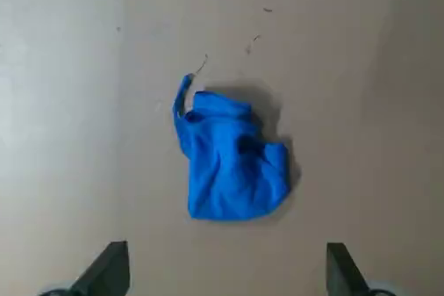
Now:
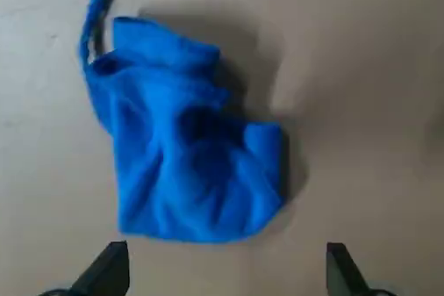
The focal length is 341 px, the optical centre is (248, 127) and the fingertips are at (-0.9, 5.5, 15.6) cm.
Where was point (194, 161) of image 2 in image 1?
[239, 166]
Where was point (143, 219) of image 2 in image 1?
[205, 208]
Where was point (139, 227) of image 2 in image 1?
[202, 213]
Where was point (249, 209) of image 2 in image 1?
[269, 195]
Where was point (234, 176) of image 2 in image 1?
[260, 174]
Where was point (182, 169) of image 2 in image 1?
[231, 172]
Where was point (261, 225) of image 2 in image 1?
[276, 205]
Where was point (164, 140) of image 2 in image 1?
[222, 156]
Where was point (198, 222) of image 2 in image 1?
[240, 205]
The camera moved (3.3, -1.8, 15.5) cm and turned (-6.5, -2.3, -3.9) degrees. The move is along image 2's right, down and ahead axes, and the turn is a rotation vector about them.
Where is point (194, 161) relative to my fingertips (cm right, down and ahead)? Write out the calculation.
Same point in image 1: (239, 166)
Lens distortion: small
With the camera's turn undone = (239, 166) rotated by (6.5, 2.3, 3.9) degrees = (251, 127)
Shift in x = 251 - 194 = 57 px
Pixels from centre = 251 - 248 = 3 px
Depth = (focal length * move right - pixels from centre * move ahead) / shift = (341 * 3.3 - 3 * 15.5) / 57 = (1125.3 - 46.5) / 57 = 1078.8 / 57 = 18.9 cm
Right of the camera = (x - centre x) * depth / focal length = (194 - 248) * 18.9 / 341 = -3.0 cm
Down from the camera = (y - centre y) * depth / focal length = (161 - 127) * 18.9 / 341 = 1.9 cm
From the fingertips = (right, down, depth) - fingertips = (-3.0, 1.9, 18.9) - (-0.9, 5.5, 15.6) = (-2.1, -3.6, 3.3) cm
Would the fingertips close on that exact spot? no
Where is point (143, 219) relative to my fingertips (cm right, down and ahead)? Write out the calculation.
Same point in image 1: (205, 208)
Lens distortion: small
With the camera's turn undone = (205, 208) rotated by (6.5, 2.3, 3.9) degrees = (216, 165)
Shift in x = 216 - 143 = 73 px
Pixels from centre = 216 - 248 = -32 px
Depth = (focal length * move right - pixels from centre * move ahead) / shift = (341 * 3.3 - (-32) * 15.5) / 73 = (1125.3 - (-496)) / 73 = 1621.3 / 73 = 22.2 cm
Right of the camera = (x - centre x) * depth / focal length = (143 - 248) * 22.2 / 341 = -6.8 cm
Down from the camera = (y - centre y) * depth / focal length = (219 - 127) * 22.2 / 341 = 6.0 cm
From the fingertips = (right, down, depth) - fingertips = (-6.8, 6.0, 22.2) - (-0.9, 5.5, 15.6) = (-5.9, 0.5, 6.6) cm
Would the fingertips close on that exact spot? no
